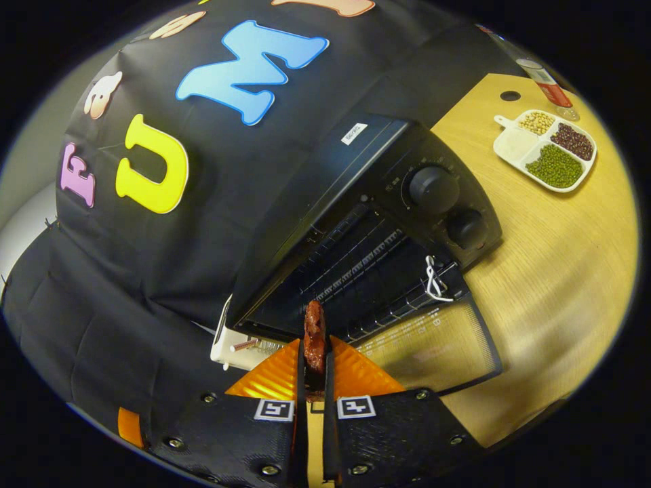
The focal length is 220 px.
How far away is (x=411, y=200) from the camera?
0.468ft

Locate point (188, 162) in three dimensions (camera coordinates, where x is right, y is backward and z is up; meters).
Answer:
(-0.360, -0.455, 0.251)

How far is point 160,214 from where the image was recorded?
21.24 inches

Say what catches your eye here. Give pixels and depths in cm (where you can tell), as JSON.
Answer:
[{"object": "lowered oven door", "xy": [438, 346], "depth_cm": 18.2}, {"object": "oven rack", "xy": [360, 271]}]

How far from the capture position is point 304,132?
17.33 inches

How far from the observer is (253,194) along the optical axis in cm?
54.0

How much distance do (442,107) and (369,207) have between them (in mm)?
463

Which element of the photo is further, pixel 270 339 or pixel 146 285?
pixel 146 285

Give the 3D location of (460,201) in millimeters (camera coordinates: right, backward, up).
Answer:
(110, -148, 39)

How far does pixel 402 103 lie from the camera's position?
14.00 inches

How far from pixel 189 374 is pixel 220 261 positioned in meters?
0.841

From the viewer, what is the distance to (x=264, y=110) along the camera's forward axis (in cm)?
40.5

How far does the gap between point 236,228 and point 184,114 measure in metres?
0.413

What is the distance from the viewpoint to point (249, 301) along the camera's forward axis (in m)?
0.218

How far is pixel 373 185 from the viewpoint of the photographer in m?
0.132

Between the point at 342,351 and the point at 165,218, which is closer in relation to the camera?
the point at 342,351

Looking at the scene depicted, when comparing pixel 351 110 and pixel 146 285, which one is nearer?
pixel 351 110

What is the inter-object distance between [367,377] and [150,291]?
37.02 inches
